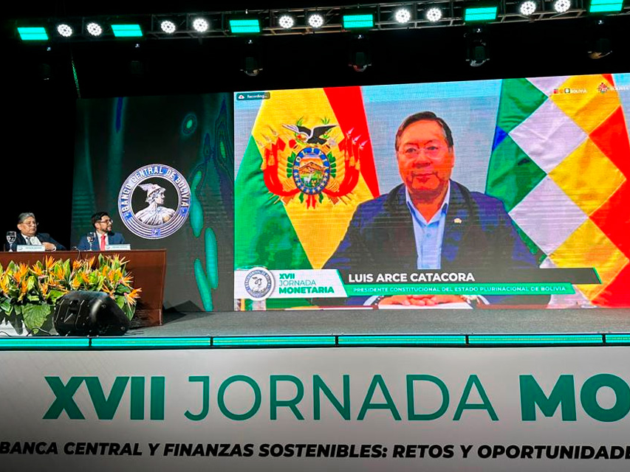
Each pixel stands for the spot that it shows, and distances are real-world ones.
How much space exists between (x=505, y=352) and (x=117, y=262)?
313 centimetres

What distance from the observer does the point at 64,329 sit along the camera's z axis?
297cm

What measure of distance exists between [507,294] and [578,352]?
4.04m

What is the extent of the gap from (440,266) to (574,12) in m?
2.81

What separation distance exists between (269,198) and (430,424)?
4506 millimetres

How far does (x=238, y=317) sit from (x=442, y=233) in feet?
7.95

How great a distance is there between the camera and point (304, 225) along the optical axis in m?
6.24

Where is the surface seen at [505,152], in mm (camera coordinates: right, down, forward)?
(2125, -934, 6047)

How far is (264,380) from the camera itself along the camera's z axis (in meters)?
2.15

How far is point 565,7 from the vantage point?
4.94m

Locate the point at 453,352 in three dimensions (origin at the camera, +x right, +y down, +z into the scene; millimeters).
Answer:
(533, 452, 2098)

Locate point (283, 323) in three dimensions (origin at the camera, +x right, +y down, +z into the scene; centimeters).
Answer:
(-27, 76, 476)

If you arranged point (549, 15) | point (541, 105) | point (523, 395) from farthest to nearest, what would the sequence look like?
1. point (541, 105)
2. point (549, 15)
3. point (523, 395)

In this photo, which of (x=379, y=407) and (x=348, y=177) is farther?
(x=348, y=177)

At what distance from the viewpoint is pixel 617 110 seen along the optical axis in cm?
590

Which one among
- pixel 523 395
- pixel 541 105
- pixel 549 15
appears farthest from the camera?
pixel 541 105

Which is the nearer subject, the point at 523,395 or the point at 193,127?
the point at 523,395

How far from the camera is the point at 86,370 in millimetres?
2193

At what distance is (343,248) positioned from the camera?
620 centimetres

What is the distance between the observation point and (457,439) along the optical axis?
81.1 inches

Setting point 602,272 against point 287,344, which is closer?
point 287,344

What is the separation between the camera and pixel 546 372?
6.75 feet

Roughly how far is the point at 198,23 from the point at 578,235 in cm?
451
